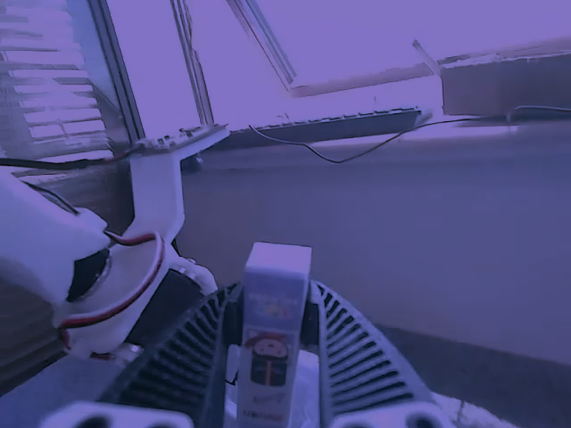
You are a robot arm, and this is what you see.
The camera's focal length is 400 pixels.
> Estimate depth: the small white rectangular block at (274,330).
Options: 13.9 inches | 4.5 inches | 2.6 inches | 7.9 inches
4.5 inches
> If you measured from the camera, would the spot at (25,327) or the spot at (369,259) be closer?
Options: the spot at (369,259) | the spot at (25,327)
the spot at (369,259)
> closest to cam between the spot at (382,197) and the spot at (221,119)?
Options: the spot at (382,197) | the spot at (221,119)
the spot at (382,197)
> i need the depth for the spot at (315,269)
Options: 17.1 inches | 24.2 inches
24.2 inches
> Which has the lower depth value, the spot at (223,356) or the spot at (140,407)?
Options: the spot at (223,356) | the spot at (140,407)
the spot at (140,407)
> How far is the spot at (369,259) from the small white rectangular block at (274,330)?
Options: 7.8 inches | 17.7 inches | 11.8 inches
17.7 inches
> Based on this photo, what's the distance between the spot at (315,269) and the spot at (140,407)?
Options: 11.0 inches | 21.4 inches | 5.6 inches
21.4 inches
